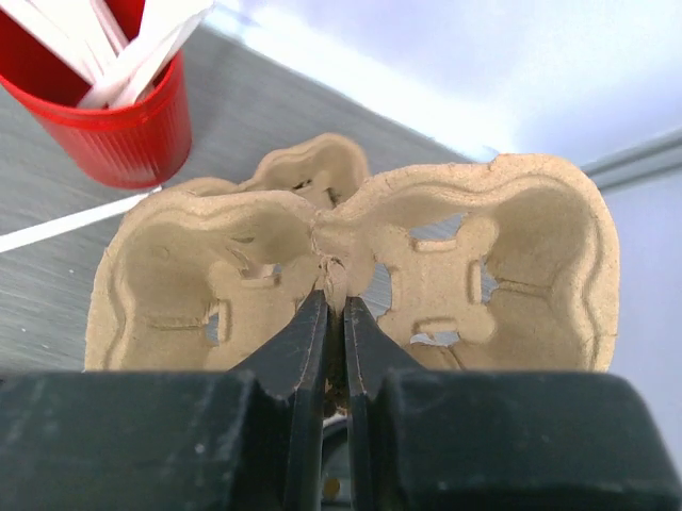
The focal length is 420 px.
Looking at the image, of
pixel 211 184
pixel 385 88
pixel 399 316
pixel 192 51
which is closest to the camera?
pixel 399 316

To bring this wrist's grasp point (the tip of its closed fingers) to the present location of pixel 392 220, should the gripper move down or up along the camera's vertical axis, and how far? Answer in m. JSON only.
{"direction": "up", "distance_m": 0.030}

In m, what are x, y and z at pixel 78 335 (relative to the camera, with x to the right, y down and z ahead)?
(-0.223, 0.068, 0.348)

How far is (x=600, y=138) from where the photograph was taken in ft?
1.443

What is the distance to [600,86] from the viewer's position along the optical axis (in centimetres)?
37.7

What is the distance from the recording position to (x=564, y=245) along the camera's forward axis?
0.507 ft

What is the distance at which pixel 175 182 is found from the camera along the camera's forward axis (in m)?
0.387

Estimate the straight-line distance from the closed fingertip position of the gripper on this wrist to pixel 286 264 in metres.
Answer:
0.042

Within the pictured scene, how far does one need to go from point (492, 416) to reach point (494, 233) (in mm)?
146

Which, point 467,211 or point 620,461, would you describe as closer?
point 620,461

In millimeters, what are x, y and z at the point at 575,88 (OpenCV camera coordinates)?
(219, -156, 387)

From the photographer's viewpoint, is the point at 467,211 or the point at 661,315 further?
the point at 661,315

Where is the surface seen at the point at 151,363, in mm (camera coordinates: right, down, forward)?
(-82, 47, 178)

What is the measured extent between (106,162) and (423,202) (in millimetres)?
263

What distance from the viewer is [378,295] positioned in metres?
0.429

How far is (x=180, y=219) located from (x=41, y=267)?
0.870ft

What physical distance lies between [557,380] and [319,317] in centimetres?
8.6

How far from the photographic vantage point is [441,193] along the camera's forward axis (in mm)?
135

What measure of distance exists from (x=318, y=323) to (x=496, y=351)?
9.7 centimetres

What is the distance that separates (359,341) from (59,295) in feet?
1.142

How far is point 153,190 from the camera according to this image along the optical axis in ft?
1.245

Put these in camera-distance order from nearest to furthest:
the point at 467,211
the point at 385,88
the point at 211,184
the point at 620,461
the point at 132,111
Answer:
1. the point at 620,461
2. the point at 467,211
3. the point at 132,111
4. the point at 211,184
5. the point at 385,88

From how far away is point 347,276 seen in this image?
0.448ft

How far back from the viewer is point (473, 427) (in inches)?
1.24

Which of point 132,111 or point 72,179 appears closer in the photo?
point 132,111

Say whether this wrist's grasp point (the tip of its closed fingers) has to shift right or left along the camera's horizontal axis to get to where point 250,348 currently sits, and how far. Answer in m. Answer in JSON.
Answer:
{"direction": "left", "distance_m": 0.039}

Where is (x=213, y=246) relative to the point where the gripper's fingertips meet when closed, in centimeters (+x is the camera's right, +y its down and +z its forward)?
(-5.2, -2.2, 2.8)
